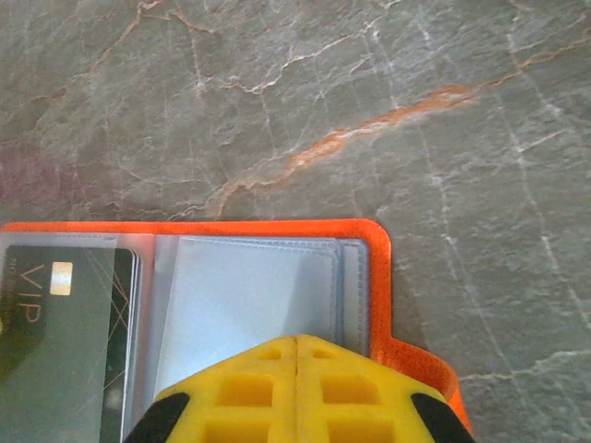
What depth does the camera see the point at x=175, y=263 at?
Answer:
roughly 116 millimeters
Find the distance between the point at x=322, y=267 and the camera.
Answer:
roughly 97 millimeters
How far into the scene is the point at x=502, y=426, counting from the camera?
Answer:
roughly 78 millimeters
